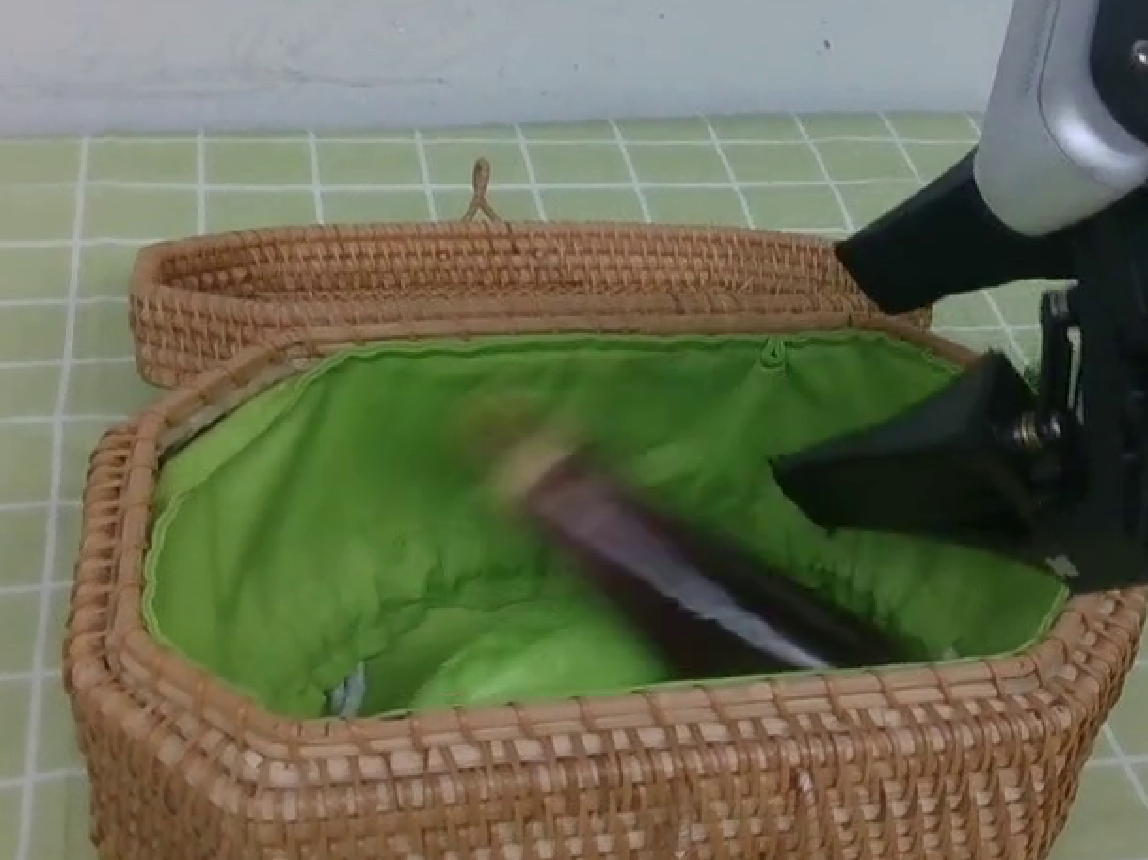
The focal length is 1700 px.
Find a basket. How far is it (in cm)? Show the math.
Location: (249, 286)
Edges: (130, 292), (752, 229)
Apparent span = √((752 − 130)² + (292 − 229)²) = 625 px
Real span ≈ 22.2 cm
Depth = focal length × real span / apparent span = 1700 × 22.2 / 625 = 60.4 cm
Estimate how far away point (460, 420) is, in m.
0.499
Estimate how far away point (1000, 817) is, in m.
0.430
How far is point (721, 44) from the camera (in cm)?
83.4
